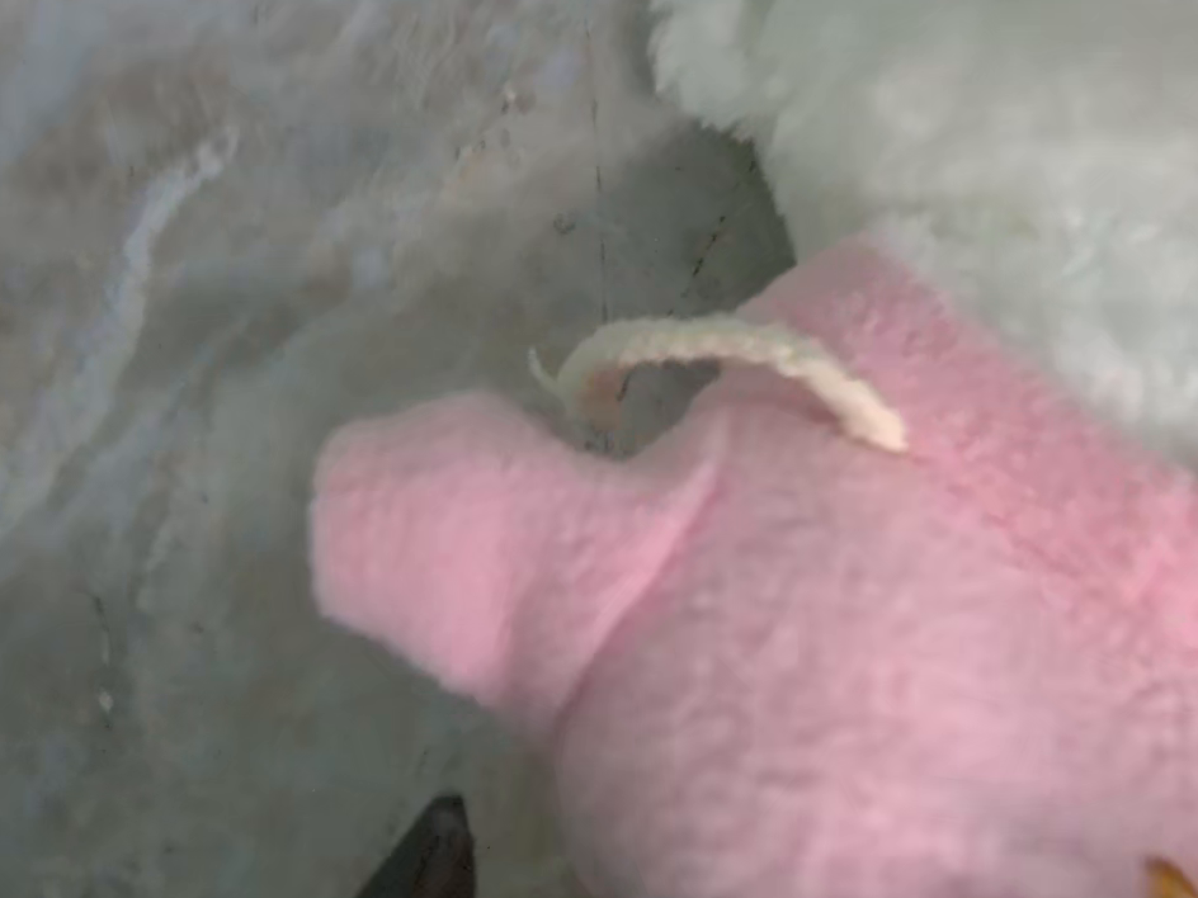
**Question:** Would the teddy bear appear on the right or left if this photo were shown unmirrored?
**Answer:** Right

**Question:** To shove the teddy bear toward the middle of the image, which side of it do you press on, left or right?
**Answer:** Right

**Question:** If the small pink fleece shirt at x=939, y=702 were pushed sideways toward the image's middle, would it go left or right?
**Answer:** Left

